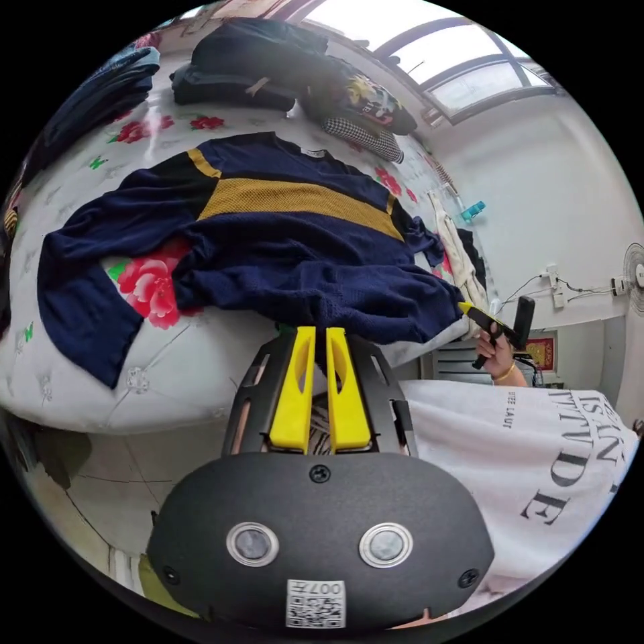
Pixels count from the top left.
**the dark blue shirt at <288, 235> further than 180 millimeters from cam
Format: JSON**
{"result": true}

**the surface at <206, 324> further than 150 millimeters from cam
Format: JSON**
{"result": true}

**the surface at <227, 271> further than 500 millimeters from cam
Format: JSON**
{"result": false}

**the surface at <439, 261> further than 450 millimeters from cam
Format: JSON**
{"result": true}

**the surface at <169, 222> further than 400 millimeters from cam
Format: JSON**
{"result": false}

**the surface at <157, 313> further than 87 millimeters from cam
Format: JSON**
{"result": true}

